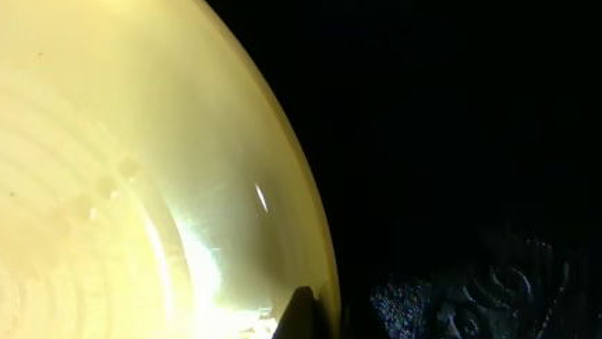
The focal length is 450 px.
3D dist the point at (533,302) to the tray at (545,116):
4 cm
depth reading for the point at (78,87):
10 cm
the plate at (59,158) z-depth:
10 cm
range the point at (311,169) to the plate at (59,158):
6 cm
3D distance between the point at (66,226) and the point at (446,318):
9 cm
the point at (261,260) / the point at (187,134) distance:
3 cm
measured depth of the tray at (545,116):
9 cm
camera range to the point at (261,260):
10 cm
